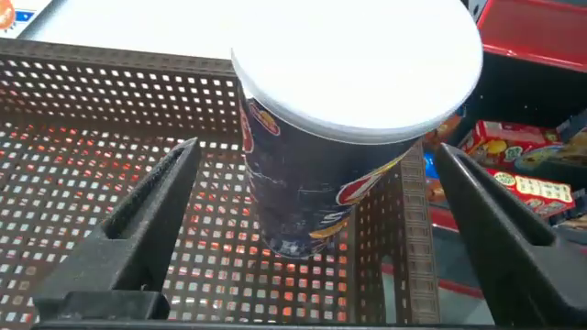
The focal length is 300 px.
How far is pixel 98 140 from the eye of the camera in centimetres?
29.2

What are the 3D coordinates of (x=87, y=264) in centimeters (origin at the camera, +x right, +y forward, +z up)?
(-4.9, 7.1, -2.3)

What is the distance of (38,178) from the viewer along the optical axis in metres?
0.276

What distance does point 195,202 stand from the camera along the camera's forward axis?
10.58 inches

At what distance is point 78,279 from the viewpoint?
6.8 cm

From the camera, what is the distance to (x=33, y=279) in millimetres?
240

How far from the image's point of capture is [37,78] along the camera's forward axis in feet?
0.844

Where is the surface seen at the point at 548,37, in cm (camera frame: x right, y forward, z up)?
(20.3, 23.7, 10.5)

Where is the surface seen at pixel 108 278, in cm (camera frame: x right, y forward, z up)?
(-4.2, 6.8, -2.5)

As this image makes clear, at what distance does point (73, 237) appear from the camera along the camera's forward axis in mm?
254

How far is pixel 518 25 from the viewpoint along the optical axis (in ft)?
0.772

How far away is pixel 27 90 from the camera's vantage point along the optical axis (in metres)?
0.267
